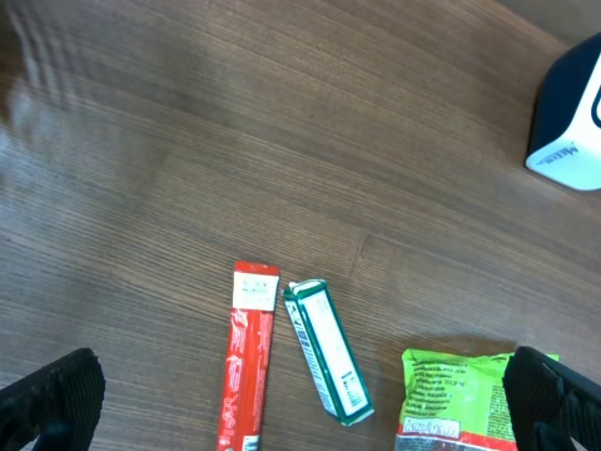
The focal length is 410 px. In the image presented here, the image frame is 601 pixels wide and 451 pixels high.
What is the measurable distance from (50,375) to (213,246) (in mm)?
217

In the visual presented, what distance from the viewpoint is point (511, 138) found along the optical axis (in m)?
0.39

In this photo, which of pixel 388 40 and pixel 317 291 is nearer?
pixel 317 291

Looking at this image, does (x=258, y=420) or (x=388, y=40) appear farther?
(x=388, y=40)

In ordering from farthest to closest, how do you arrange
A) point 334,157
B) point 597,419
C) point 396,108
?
point 396,108 > point 334,157 > point 597,419

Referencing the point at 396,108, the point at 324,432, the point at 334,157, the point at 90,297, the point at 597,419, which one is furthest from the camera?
the point at 396,108

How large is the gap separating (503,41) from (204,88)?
30.5cm

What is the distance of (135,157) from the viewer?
0.29 meters

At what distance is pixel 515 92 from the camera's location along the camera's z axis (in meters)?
0.40

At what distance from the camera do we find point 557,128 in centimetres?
34.7

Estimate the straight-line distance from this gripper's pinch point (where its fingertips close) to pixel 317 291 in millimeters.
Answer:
178

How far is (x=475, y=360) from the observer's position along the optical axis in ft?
1.05

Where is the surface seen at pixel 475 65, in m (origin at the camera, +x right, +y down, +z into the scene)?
(0.169, -0.154, 0.389)

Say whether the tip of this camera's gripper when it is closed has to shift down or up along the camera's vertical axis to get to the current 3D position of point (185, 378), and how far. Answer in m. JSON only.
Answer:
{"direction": "down", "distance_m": 0.070}

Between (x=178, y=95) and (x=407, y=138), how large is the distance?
19.2 cm

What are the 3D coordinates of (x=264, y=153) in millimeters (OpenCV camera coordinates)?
(-28, -56, 316)

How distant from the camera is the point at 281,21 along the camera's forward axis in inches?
13.30

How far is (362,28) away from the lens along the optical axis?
14.15 inches

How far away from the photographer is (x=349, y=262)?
32.1 centimetres

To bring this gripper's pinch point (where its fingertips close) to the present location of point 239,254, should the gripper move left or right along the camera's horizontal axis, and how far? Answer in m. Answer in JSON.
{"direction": "left", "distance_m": 0.045}

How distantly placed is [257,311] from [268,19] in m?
0.23

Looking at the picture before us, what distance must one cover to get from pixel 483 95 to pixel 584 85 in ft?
0.27

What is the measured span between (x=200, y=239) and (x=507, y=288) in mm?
270

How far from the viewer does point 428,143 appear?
0.36 meters

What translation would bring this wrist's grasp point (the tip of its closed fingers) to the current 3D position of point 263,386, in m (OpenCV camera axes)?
(-0.026, 0.078, 0.187)

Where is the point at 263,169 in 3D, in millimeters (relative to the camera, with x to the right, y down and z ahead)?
(-28, -43, 313)

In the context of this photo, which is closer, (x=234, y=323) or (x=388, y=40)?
(x=234, y=323)
